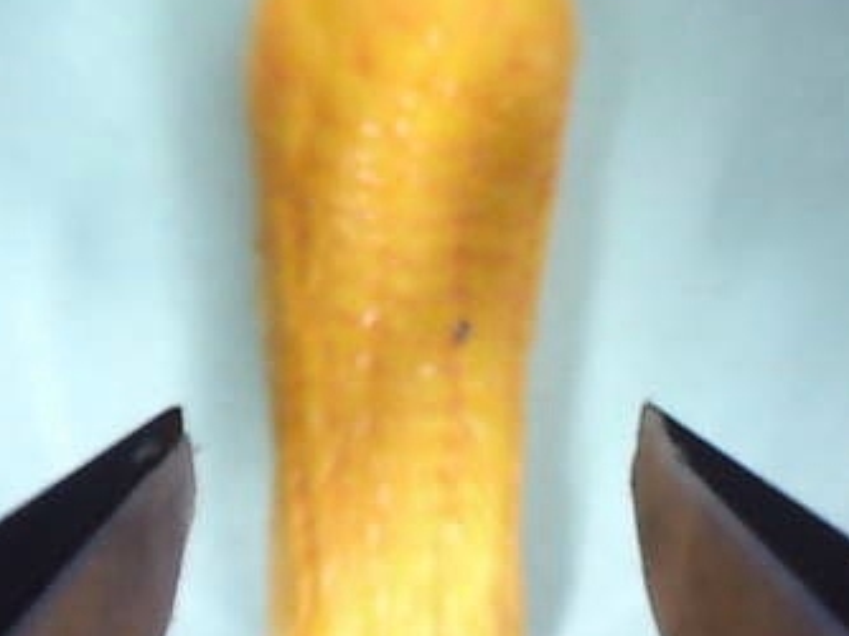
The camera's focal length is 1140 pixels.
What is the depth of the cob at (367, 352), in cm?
14.4
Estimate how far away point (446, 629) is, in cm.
14.6
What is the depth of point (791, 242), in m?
0.17
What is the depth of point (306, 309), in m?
0.14
